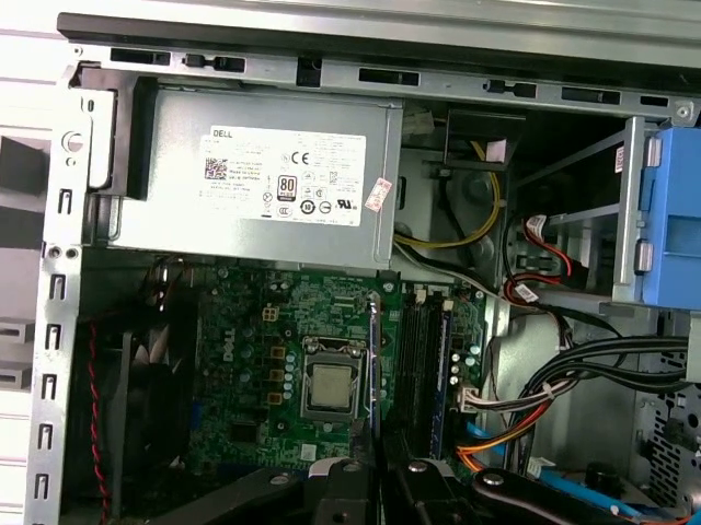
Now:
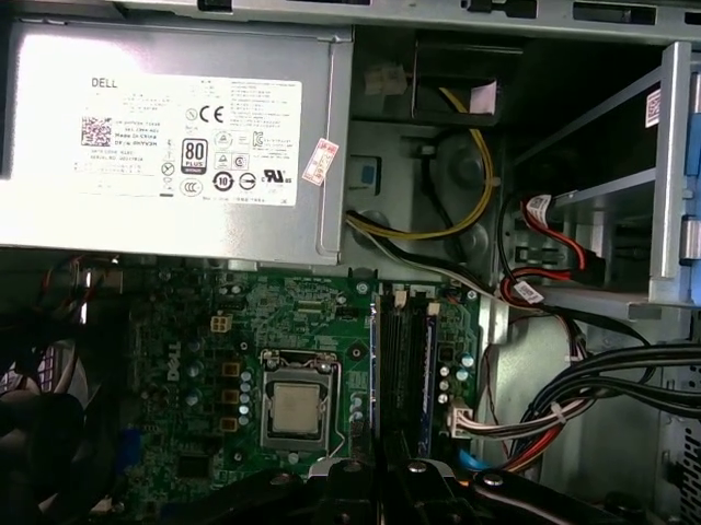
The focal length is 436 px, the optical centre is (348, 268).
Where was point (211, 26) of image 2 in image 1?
[302, 95]
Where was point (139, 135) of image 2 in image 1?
[247, 172]
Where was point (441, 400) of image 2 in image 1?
[452, 382]
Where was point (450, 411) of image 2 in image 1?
[460, 391]
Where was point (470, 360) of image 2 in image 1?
[477, 349]
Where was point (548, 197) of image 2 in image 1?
[543, 217]
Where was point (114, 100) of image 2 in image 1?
[229, 146]
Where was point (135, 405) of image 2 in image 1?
[198, 380]
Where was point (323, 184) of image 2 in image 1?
[380, 211]
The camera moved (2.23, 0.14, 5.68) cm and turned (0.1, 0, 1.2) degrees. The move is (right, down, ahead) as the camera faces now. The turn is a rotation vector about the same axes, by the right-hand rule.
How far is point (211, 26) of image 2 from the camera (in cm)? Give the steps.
In image 1: (302, 95)
Lens distortion: small
With the camera's turn undone = (302, 95) rotated by (-0.1, 0, -1.2) degrees = (298, 97)
Disparity in x = 298 − 211 = 87 px
Pixels from centre = 298 − 348 = -50 px
Depth = (focal length × move right − pixels from centre × move ahead) / disparity = (436 × 2.23 − (-50) × 5.68) / 87 = (972.28 − (-284)) / 87 = 1256.28 / 87 = 14.4 cm
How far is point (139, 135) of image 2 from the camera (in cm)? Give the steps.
In image 1: (247, 172)
Lens distortion: small
With the camera's turn undone = (247, 172) rotated by (-0.1, 0, -1.2) degrees = (245, 175)
Disparity in x = 245 − 139 = 106 px
Pixels from centre = 245 − 348 = -103 px
Depth = (focal length × move right − pixels from centre × move ahead) / disparity = (436 × 2.23 − (-103) × 5.68) / 106 = (972.28 − (-585.04)) / 106 = 1557.32 / 106 = 14.7 cm
